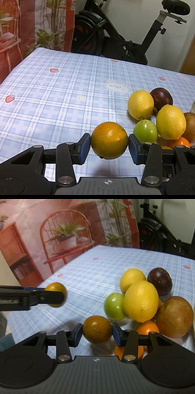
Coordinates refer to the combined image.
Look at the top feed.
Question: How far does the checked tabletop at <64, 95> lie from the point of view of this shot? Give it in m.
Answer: Roughly 0.33 m

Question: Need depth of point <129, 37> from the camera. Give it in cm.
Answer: Roughly 126 cm

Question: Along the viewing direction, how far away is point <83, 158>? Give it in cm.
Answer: Roughly 10 cm

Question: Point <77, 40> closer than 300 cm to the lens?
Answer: Yes

